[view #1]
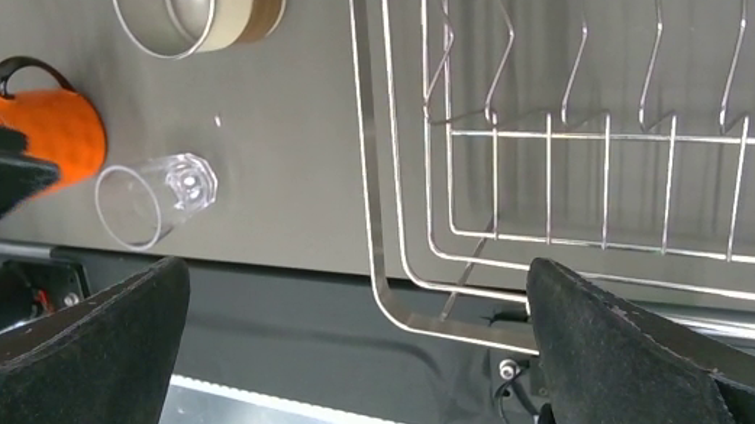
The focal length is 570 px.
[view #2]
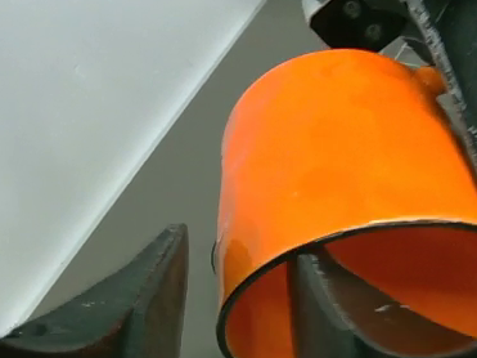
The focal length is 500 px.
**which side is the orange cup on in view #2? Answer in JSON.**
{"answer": "right"}

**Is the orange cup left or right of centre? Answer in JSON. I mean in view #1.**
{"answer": "left"}

